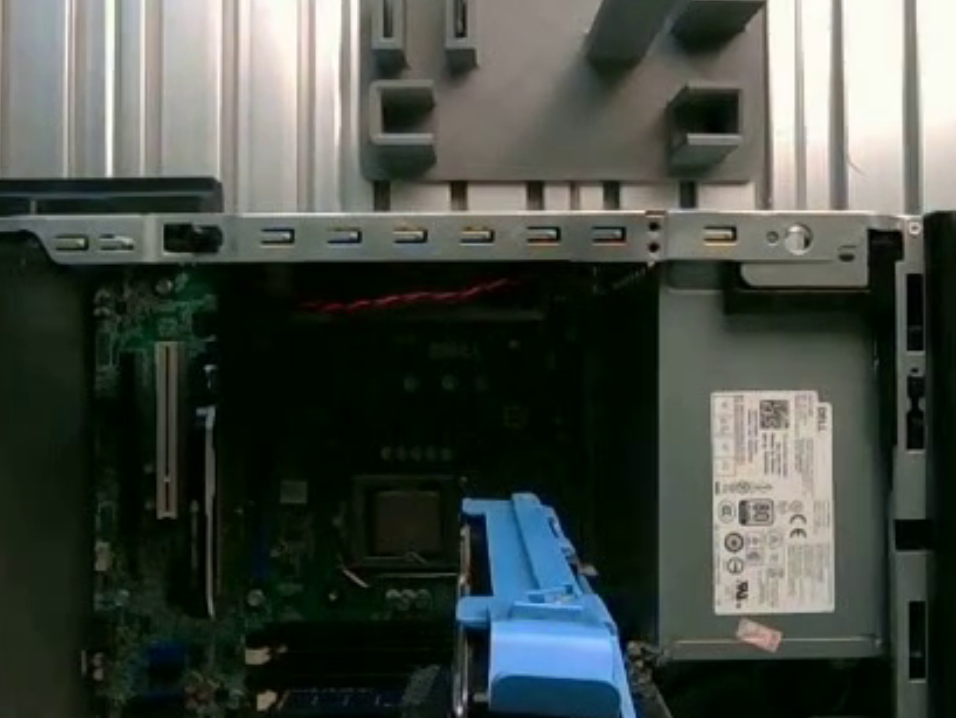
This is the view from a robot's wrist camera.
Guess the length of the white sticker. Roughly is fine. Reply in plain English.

Judging from the image, the white sticker is about 0.08 metres long.

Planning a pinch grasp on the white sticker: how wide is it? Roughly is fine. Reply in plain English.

A grasp on the white sticker requires a jaw opening of about 0.04 metres.

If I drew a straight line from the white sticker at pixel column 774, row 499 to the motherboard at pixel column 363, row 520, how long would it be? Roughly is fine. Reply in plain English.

Taking depth into account, the white sticker and the motherboard are 0.21 metres apart.

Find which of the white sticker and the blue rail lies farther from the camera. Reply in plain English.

Comparing the white sticker with the blue rail, the object at greater depth is the white sticker.

